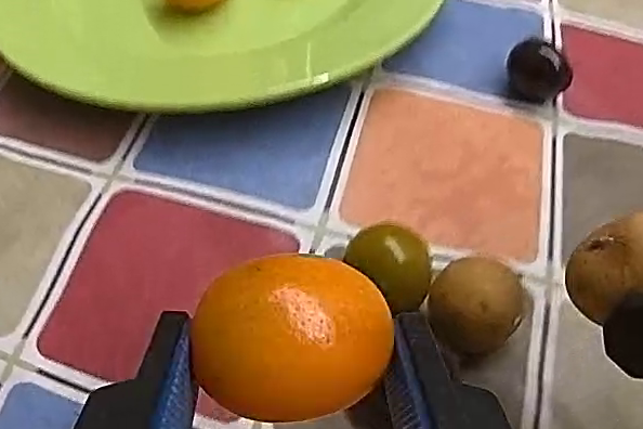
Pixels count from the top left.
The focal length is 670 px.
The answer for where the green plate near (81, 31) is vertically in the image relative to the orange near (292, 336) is up.
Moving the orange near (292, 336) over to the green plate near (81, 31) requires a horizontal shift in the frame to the left.
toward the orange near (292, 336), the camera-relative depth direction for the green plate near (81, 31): closer
